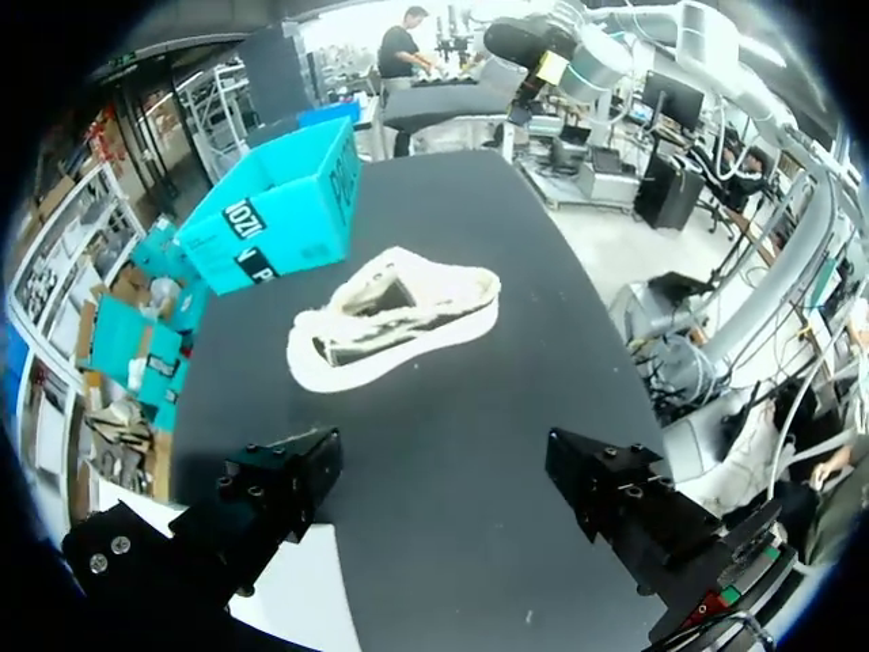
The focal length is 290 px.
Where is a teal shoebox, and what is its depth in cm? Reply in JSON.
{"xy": [276, 218], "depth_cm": 33.9}
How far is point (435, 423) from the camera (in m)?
0.29
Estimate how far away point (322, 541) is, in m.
0.21
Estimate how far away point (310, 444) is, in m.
0.08
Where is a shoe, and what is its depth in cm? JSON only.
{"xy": [360, 332], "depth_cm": 27.0}
